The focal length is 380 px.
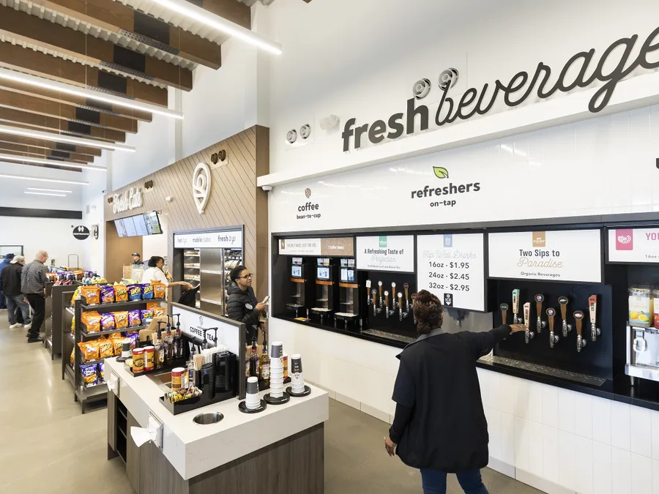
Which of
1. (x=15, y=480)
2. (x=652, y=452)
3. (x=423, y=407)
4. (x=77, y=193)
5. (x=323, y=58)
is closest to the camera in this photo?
(x=423, y=407)

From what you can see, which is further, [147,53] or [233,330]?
[147,53]

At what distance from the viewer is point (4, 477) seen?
2.86 m

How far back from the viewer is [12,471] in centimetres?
294

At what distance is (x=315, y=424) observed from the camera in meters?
2.42

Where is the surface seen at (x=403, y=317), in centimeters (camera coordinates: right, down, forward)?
(75, 73, 389)

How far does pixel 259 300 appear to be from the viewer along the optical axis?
5.16m

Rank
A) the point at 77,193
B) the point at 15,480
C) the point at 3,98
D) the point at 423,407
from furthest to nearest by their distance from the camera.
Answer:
the point at 77,193
the point at 3,98
the point at 15,480
the point at 423,407

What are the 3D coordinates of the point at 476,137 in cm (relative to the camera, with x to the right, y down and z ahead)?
(113, -84, 296)

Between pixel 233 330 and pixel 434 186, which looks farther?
pixel 434 186

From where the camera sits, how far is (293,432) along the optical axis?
227 centimetres

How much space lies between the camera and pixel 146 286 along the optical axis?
4.55 metres

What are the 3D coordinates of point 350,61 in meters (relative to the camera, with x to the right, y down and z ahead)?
(0.23, -2.07, 4.23)

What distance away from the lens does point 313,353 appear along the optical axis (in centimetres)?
468

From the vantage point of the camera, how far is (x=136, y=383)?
2583 mm

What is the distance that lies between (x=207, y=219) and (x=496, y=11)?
492 centimetres

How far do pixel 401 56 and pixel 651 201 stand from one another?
2.43 metres

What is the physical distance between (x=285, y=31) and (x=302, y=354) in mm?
4328

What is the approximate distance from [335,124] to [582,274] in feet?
9.43

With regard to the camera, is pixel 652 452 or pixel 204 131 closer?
pixel 652 452

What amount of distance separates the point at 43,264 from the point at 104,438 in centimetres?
608

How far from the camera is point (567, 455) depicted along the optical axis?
266 centimetres

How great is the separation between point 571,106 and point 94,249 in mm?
14051
